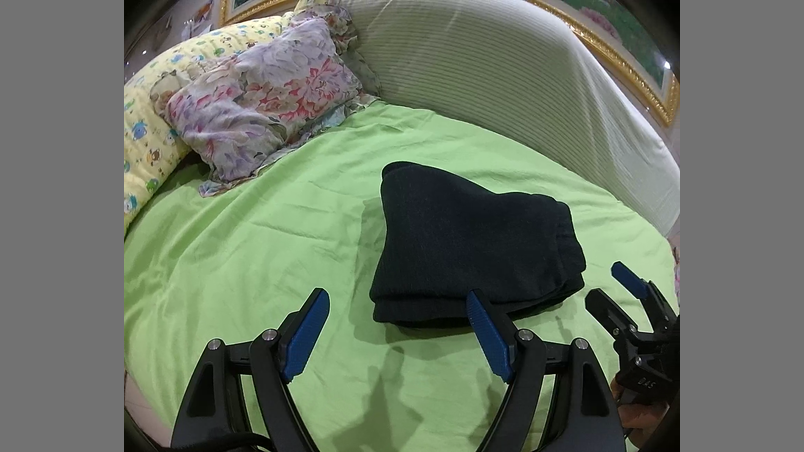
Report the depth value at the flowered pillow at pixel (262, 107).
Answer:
239 mm
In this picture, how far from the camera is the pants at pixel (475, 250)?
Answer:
168 mm
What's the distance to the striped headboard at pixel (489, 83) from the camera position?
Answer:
329 mm
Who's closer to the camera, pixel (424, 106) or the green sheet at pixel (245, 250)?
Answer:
The green sheet at pixel (245, 250)
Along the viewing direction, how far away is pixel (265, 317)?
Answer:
156 mm
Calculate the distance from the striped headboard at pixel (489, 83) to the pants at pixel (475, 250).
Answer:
373 mm
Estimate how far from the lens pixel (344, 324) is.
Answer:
170 mm
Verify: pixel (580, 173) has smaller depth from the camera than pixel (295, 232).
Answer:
No
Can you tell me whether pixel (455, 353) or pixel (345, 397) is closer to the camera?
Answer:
Pixel (345, 397)
